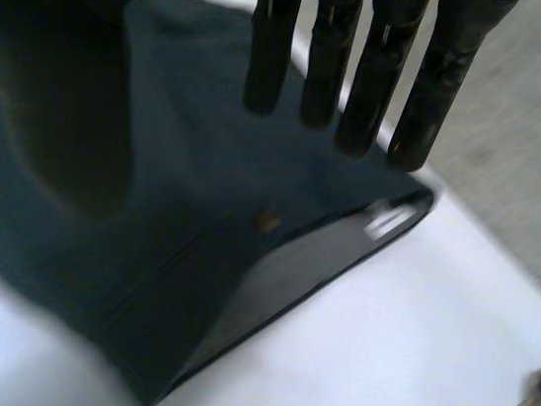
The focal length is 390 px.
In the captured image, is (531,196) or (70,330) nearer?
(70,330)

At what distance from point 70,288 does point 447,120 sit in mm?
587

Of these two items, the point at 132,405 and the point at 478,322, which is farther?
the point at 478,322

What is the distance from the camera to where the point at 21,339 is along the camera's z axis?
0.572ft

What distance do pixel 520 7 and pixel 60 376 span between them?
0.65 meters

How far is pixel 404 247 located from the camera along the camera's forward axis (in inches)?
16.38

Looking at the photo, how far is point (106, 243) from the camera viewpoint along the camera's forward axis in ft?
0.72

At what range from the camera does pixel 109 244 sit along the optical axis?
0.719 ft

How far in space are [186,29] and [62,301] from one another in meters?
0.36

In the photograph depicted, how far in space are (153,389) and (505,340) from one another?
38.0 cm

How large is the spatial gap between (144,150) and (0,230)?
0.11 metres

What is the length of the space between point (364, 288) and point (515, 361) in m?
0.20

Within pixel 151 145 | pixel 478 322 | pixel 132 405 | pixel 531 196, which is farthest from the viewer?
pixel 531 196

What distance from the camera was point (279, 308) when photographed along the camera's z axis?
0.868ft

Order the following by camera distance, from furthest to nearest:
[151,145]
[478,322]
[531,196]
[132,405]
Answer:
[531,196] → [478,322] → [151,145] → [132,405]

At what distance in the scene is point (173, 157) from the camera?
29.7 cm

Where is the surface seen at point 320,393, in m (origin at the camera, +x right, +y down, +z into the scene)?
(0.031, 0.117, 0.242)

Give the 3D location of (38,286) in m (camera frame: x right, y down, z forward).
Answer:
(-0.111, 0.040, 0.187)

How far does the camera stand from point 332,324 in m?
0.28

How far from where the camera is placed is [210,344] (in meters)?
0.22

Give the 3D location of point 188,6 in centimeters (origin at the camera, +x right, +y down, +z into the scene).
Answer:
(-10.5, -25.2, 48.9)

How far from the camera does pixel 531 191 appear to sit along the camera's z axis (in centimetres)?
55.2

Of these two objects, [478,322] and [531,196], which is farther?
[531,196]
